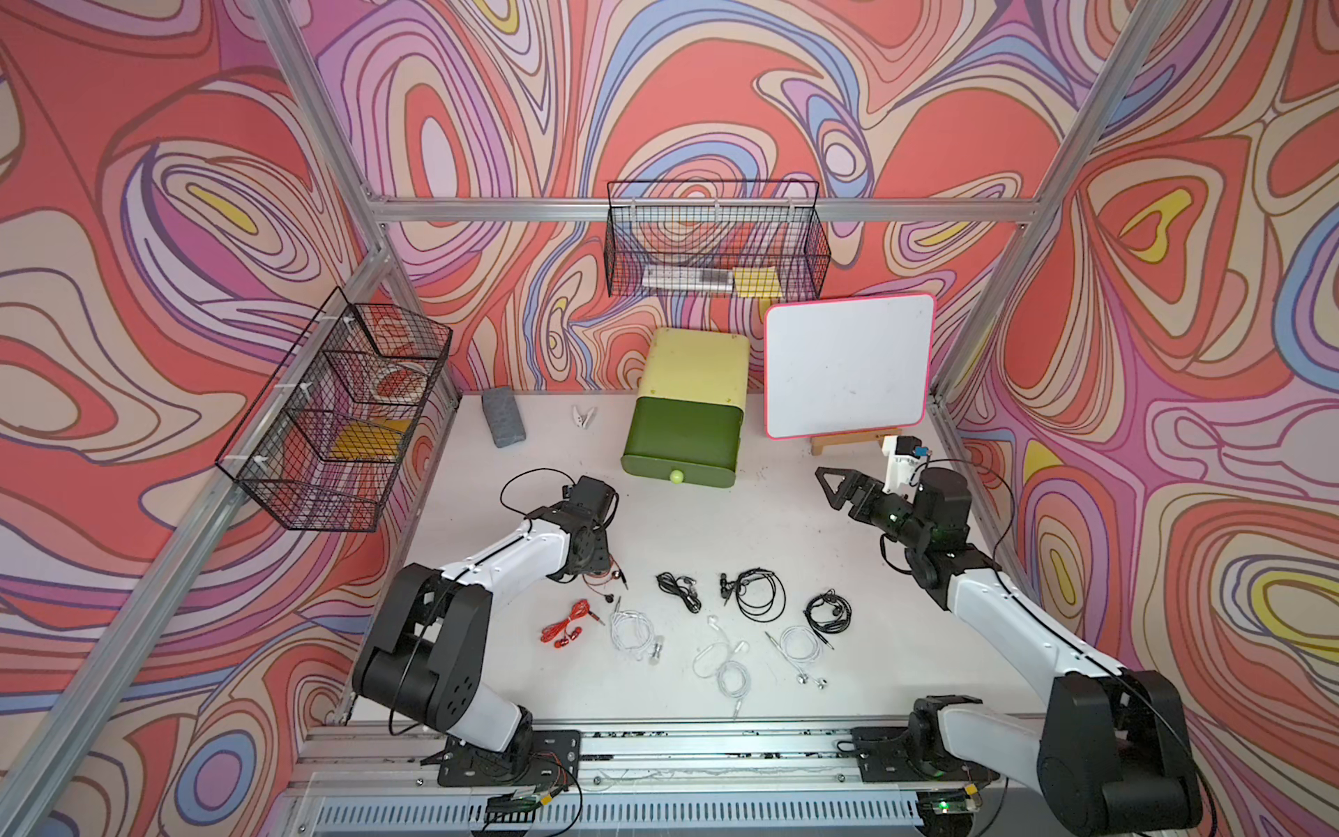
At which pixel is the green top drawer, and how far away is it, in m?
(686, 441), 0.940 m
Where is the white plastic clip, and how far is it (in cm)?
(579, 421), 114.2 cm
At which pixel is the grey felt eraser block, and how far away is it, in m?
(500, 405), 1.166 m
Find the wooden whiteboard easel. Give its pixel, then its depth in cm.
(816, 443), 107.6 cm
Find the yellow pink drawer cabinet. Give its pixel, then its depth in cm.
(685, 364), 97.3 cm
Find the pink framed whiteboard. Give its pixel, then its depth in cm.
(842, 365), 102.7 cm
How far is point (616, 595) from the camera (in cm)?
91.0
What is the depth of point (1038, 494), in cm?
93.8
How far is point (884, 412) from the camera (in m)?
1.081
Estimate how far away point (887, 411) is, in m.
1.072
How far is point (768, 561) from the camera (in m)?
0.952
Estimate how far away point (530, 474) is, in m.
0.829
